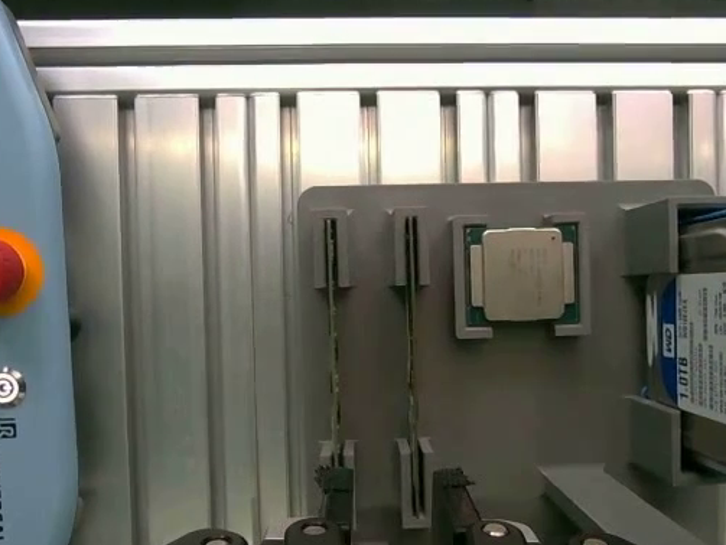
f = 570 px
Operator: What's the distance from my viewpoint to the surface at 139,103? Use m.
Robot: 0.284 metres
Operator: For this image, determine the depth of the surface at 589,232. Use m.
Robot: 0.280 metres
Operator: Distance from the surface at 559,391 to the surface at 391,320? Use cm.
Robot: 9.0 centimetres
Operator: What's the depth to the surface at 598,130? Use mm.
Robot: 295 millimetres
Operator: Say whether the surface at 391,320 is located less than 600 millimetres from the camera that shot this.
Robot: yes
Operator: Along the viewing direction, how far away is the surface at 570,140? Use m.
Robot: 0.289 metres
